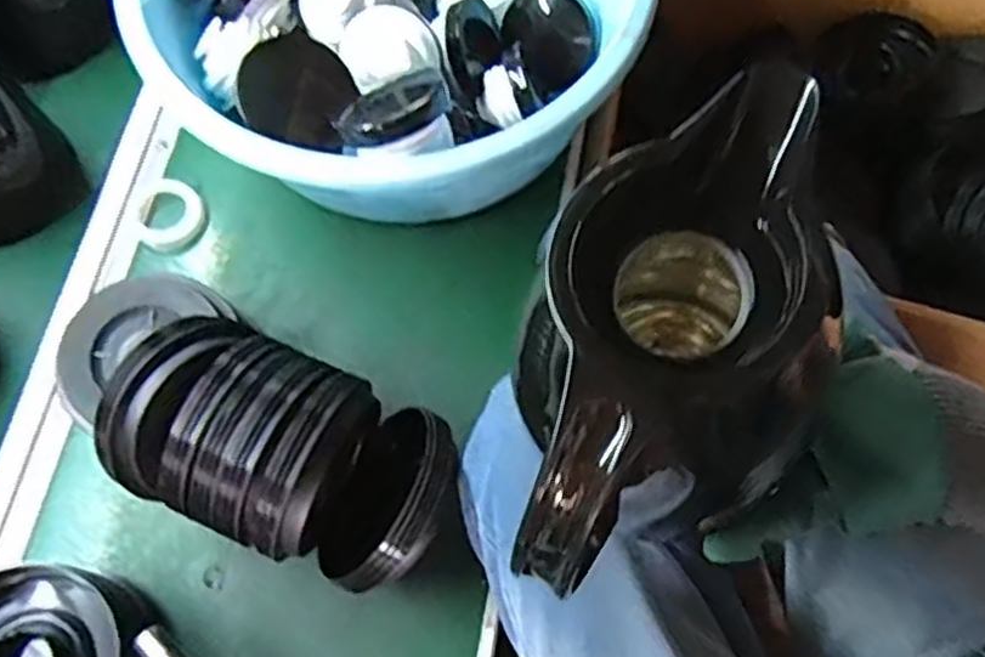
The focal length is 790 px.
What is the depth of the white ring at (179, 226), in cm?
63.5
